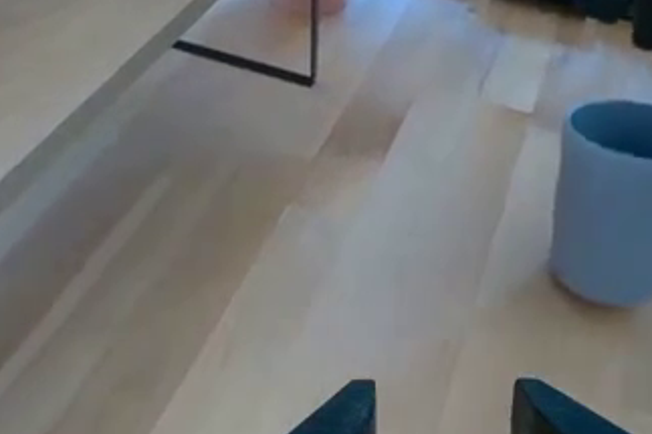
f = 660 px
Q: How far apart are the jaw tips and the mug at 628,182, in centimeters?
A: 27.2 centimeters.
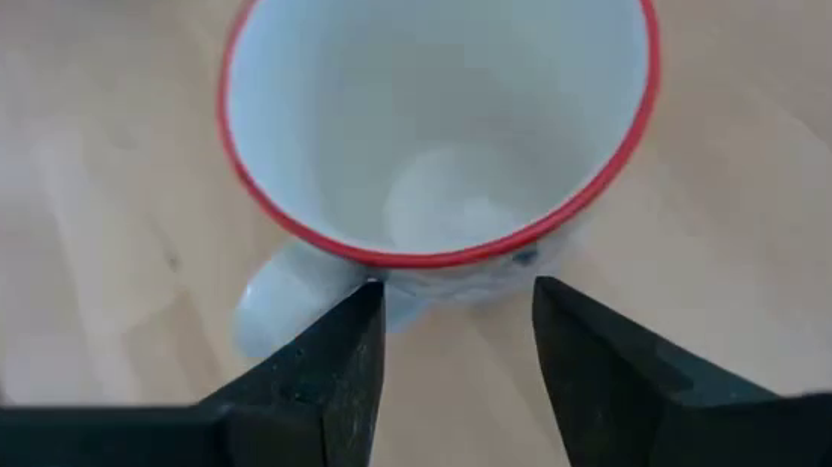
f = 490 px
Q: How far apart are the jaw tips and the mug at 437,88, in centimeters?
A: 6.5 centimeters.
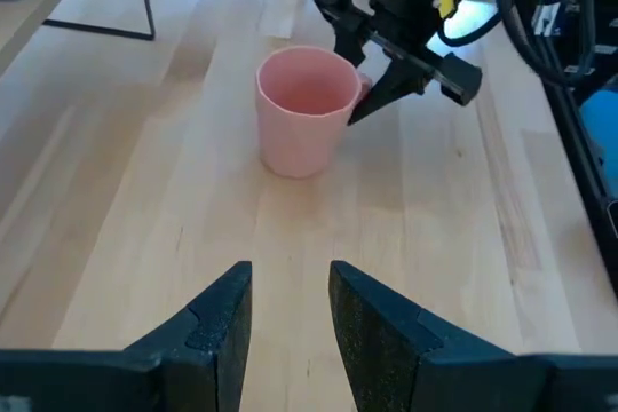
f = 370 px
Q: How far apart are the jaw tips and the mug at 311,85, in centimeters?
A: 28.1 centimeters.
